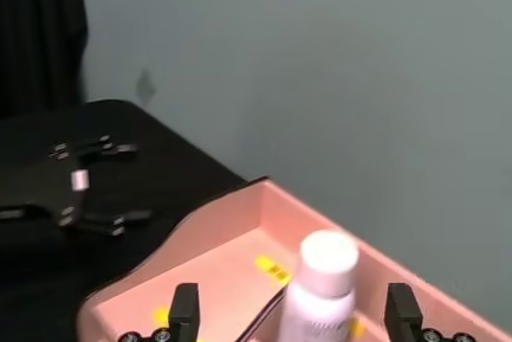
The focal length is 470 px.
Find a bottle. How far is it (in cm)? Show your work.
Location: (319, 295)
Opposite edges: (284, 302), (351, 316)
Apparent span = sqrt((351 - 284)^2 + (316 - 302)^2) = 68 px
Real span ≈ 4.2 cm
Distance from the camera = focal length * real span / apparent span = 470 * 4.2 / 68 = 29.0 cm
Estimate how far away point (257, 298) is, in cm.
37.9
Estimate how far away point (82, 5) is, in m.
0.94
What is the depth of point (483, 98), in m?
0.42
